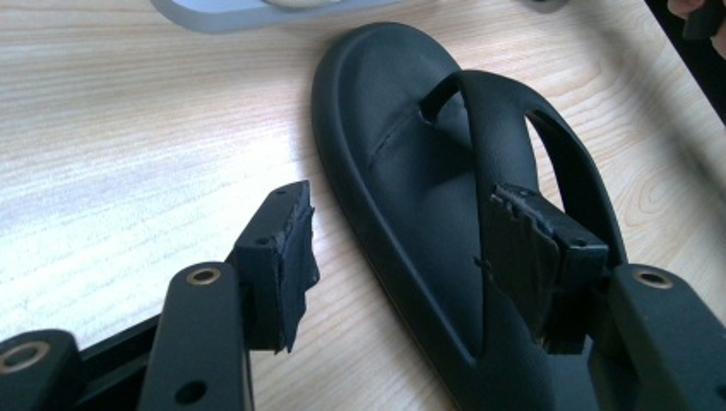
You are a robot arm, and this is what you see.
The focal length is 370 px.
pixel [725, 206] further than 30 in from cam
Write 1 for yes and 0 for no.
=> 0
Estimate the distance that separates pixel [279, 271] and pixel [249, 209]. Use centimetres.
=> Around 8.6 cm.
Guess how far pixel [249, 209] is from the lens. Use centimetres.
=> 15.6 cm or so.
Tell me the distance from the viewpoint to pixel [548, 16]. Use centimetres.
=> Close to 33.4 cm.
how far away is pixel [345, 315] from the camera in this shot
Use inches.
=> Looks like 6.3 in.
